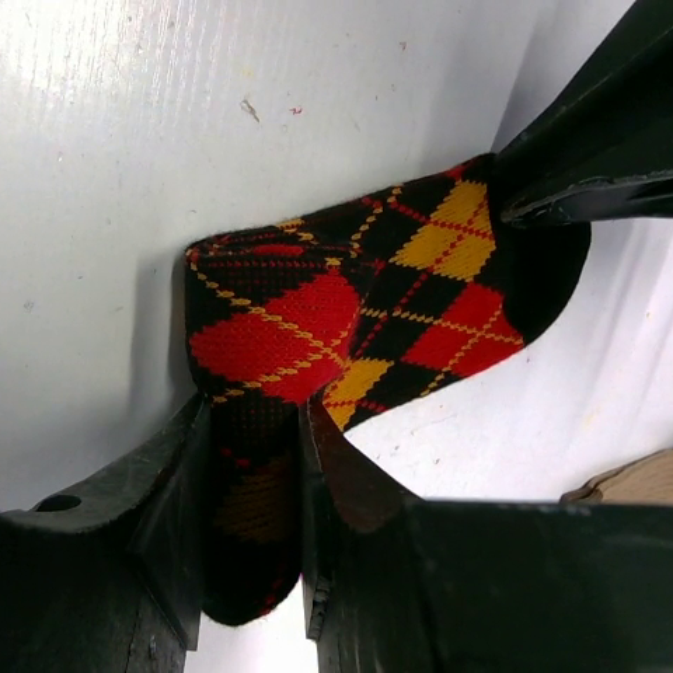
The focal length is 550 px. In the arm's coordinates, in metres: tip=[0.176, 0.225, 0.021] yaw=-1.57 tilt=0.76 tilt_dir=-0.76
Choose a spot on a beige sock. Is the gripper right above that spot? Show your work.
Beige sock: at (662, 477)
Spot straight below the gripper: (256, 402)
Offset right in the picture ≈ 0.360 m
Offset up in the picture ≈ -0.173 m
Picture right, in the arm's axes = (cos(yaw), sin(yaw)) = (cos(-1.57), sin(-1.57)) = (0.001, -1.000)
Picture up, in the arm's axes = (-sin(yaw), cos(yaw)) = (1.000, 0.001)
Move = offset right × picture right + offset up × picture up = 0.360 × (0.001, -1.000) + (-0.173) × (1.000, 0.001) = (-0.173, -0.360) m
New position = tip + move = (0.176, 0.225) + (-0.173, -0.360) = (0.003, -0.135) m
Length of the move = √((-0.173)² + (-0.360)²) = 0.399 m
Lined up (within 0.02 m)? 0.399 ≥ 0.02, so no
